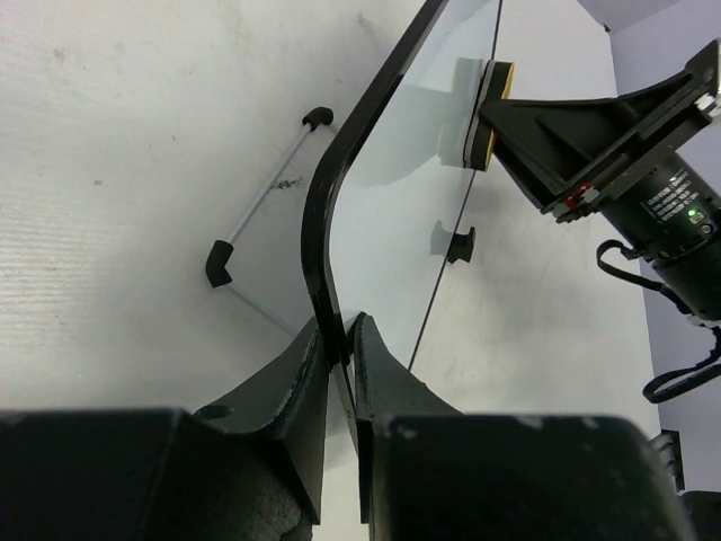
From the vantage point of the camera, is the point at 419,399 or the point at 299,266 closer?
the point at 419,399

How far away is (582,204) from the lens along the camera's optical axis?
0.28m

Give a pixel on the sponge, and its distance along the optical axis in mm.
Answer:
(481, 147), 304 mm

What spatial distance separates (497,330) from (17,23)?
408 millimetres

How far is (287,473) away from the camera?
0.228ft

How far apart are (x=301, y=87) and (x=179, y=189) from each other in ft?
0.40

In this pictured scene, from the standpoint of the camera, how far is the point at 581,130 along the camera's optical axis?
0.28 m

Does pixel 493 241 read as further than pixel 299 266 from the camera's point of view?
Yes

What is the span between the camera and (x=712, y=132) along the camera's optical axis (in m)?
0.71

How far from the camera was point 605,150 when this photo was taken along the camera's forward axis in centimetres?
27.6

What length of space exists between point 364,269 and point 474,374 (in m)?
0.30

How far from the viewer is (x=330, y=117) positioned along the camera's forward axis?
320mm

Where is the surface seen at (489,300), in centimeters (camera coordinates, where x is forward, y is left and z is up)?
(42.8, -12.7, -2.4)

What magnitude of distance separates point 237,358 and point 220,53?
18.5 centimetres

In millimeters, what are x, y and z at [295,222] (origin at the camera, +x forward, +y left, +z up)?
(291, 41, 35)

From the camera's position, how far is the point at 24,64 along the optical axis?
0.663 feet

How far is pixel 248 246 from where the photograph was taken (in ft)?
0.87

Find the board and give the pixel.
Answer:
[394, 203]

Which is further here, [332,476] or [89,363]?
[332,476]
